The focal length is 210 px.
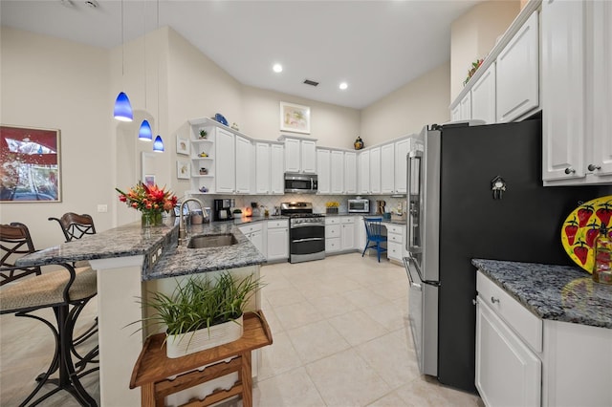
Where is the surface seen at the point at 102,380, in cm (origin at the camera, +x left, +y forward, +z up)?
(105, 109, -91)

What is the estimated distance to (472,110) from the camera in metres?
2.19

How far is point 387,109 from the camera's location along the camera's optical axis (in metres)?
5.12

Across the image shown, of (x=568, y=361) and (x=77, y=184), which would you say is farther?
(x=77, y=184)

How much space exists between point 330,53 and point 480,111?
103 inches

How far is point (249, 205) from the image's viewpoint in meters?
4.62

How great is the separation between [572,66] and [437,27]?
2761 millimetres

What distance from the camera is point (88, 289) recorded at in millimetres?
1316

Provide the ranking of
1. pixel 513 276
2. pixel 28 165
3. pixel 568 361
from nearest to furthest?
pixel 568 361
pixel 513 276
pixel 28 165

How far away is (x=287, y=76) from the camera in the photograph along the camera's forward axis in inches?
169

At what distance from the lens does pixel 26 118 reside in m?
2.89

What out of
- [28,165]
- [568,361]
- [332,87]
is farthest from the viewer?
[332,87]

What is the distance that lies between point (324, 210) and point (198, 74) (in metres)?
3.78

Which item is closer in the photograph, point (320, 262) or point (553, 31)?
point (553, 31)

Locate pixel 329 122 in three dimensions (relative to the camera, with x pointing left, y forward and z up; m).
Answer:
(-0.62, 5.57, 2.12)

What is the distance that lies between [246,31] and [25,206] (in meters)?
3.92

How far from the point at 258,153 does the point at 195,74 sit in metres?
1.61

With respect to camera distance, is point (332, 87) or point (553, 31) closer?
point (553, 31)

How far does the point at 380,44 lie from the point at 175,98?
3.26 m

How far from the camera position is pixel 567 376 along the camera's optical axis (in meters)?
0.82

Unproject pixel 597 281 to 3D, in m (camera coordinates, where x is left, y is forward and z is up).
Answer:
(-1.44, 1.05, -0.38)

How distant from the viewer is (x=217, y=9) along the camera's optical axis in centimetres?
273

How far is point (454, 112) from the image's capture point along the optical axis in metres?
2.79
